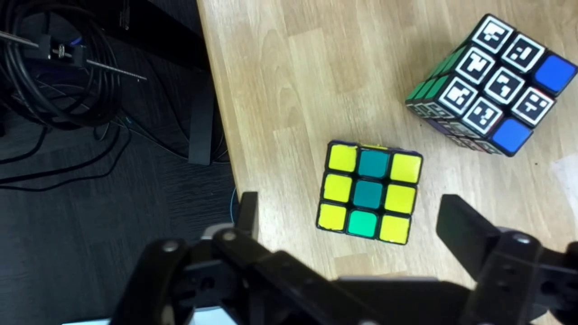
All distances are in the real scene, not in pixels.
The straight-line distance between the spot at pixel [57, 52] and the spot at pixel [78, 252] is 104.5 centimeters.
As the crow flies, the spot at pixel [268, 197] to the spot at pixel [448, 209] is 14.2 centimeters.
Between the spot at pixel [448, 209] and the spot at pixel [268, 197], the greater distance from the camera belongs to the spot at pixel [268, 197].
